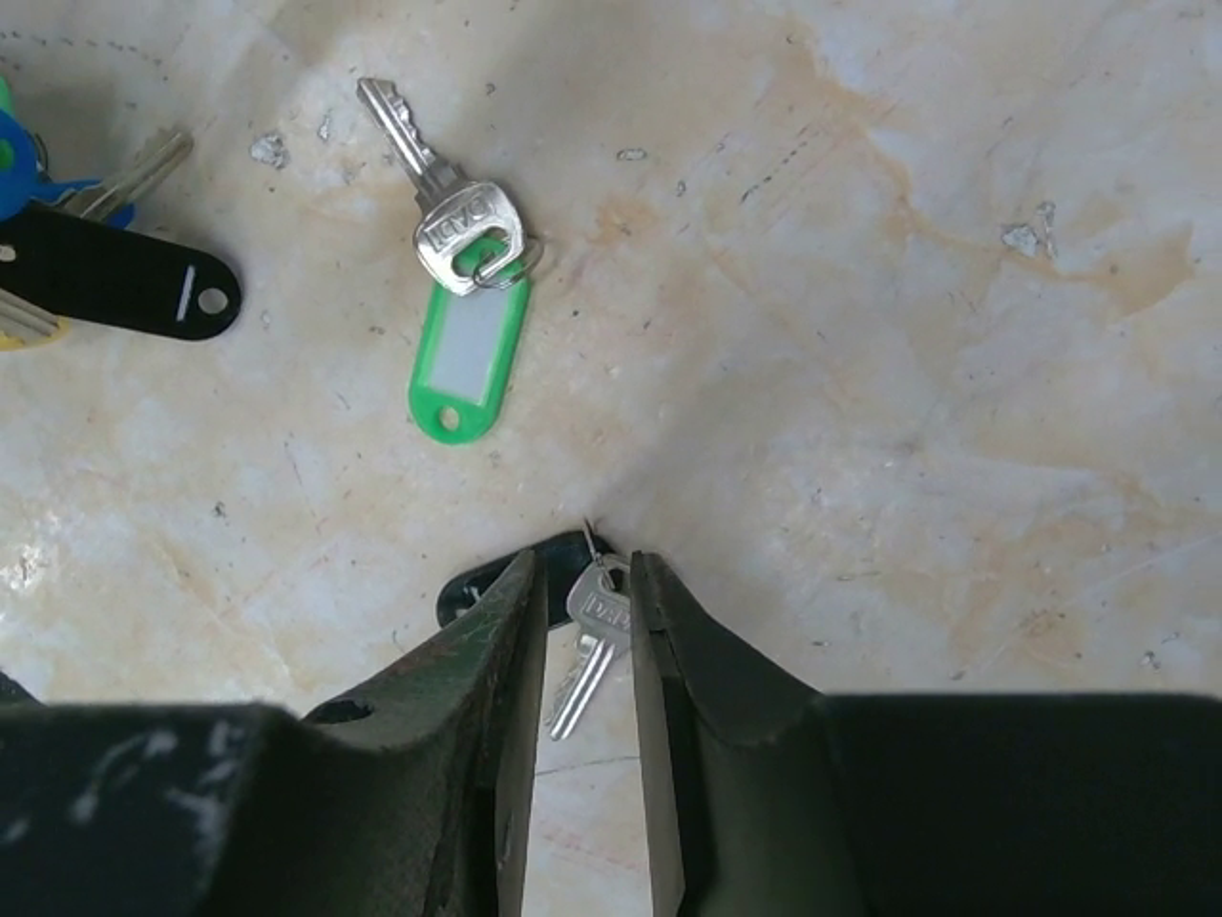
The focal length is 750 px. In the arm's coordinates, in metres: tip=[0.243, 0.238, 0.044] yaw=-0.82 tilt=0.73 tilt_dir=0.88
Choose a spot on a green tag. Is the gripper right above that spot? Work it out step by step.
Green tag: pixel (464, 362)
Going straight down, the gripper lands at: (609, 528)
Offset right in the image: about -0.034 m
Offset up in the image: about 0.040 m
Image right, in the arm's axes = (cos(yaw), sin(yaw)) = (cos(-0.82), sin(-0.82)) = (0.682, -0.731)
Image up, in the arm's axes = (-sin(yaw), cos(yaw)) = (0.731, 0.682)
Move = offset right * image right + offset up * image up = -0.034 * (0.682, -0.731) + 0.040 * (0.731, 0.682) = (0.006, 0.052) m
Goal = tip + move = (0.243, 0.238) + (0.006, 0.052) = (0.249, 0.290) m
Distance to move = sqrt(0.006^2 + 0.052^2) = 0.052 m
Lined up (within 0.02 m)? 0.052 >= 0.02, so no
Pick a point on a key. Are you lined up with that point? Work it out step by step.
Key: pixel (461, 209)
Going straight down, the gripper lands at: (609, 528)
Offset right in the image: about -0.034 m
Offset up in the image: about 0.074 m
Image right, in the arm's axes = (cos(yaw), sin(yaw)) = (cos(-0.82), sin(-0.82)) = (0.682, -0.731)
Image up, in the arm's axes = (-sin(yaw), cos(yaw)) = (0.731, 0.682)
Move = offset right * image right + offset up * image up = -0.034 * (0.682, -0.731) + 0.074 * (0.731, 0.682) = (0.031, 0.075) m
Goal = tip + move = (0.243, 0.238) + (0.031, 0.075) = (0.274, 0.313) m
Distance to move = sqrt(0.031^2 + 0.075^2) = 0.081 m
Lined up (within 0.02 m)? 0.081 >= 0.02, so no
